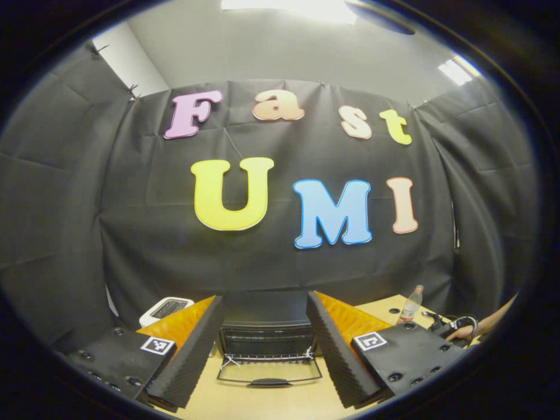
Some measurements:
1. Can you measure the surface at (x=342, y=178) to the surface at (x=408, y=245), in mm?
535 millimeters
2. Range to the surface at (x=329, y=133), in mm?
799 millimeters
3. Can you tell how far the surface at (x=342, y=178) is from the camera, in mm?
785 millimeters
4. 1000 millimeters — is the surface at (x=182, y=238) closer than that to the camera? Reply YES or NO.
YES
